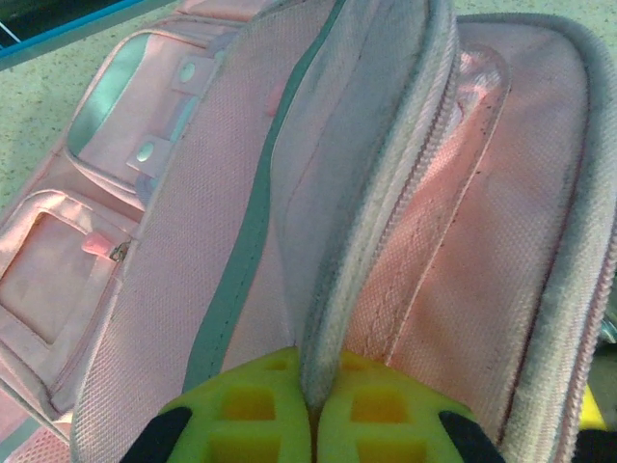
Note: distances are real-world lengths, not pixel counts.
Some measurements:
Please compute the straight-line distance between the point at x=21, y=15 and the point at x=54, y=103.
9.6 centimeters
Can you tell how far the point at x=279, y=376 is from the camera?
7.3 centimeters
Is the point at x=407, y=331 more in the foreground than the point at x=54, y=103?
yes
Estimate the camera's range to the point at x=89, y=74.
36.1 centimeters
